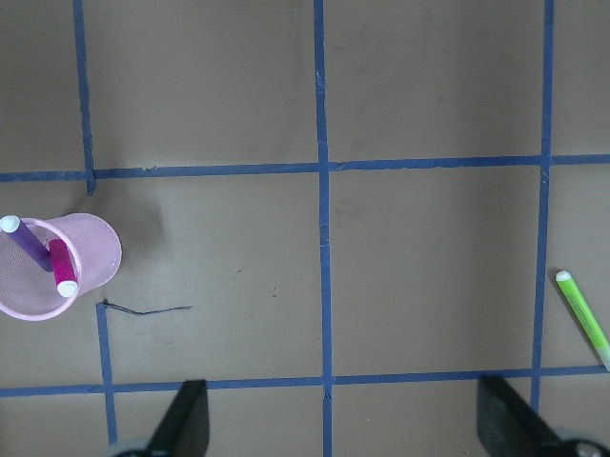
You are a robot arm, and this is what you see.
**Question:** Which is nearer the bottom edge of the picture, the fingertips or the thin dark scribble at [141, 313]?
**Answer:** the fingertips

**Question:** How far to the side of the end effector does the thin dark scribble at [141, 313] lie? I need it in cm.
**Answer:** left 19.4 cm

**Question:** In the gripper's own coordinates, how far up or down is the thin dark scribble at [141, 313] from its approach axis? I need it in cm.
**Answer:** down 7.1 cm

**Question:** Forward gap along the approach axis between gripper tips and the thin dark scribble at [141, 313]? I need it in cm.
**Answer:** approximately 31.9 cm

